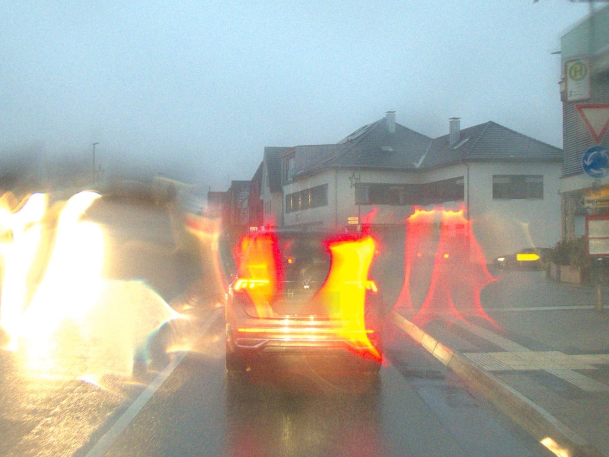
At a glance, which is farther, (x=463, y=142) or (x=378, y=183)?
(x=378, y=183)

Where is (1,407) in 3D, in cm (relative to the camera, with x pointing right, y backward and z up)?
(-268, -642, -151)

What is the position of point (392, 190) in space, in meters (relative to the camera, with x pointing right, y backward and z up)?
(7.93, -66.47, 3.23)

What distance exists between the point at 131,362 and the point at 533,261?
123ft

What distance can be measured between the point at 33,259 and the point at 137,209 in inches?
513

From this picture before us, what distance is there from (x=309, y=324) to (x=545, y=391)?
2.39m

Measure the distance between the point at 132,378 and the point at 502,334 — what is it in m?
5.29

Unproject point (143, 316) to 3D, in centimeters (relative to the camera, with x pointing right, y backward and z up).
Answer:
(-297, -1349, -155)

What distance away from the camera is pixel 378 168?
198 ft

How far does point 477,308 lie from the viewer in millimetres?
14340

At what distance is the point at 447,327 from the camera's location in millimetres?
11504

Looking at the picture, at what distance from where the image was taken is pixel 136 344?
10419mm

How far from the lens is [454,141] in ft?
196

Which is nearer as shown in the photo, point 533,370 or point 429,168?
point 533,370

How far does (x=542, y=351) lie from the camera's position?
891 centimetres

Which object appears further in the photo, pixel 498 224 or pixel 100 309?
pixel 498 224

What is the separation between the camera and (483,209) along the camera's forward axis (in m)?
54.2

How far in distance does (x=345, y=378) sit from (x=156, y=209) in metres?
8.85

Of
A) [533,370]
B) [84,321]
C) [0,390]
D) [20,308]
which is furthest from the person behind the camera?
[20,308]

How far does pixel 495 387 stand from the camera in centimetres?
737

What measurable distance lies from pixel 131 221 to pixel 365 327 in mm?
9105

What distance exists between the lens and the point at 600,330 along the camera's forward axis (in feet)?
35.0

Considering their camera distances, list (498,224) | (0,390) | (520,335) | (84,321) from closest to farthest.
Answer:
(0,390), (520,335), (84,321), (498,224)
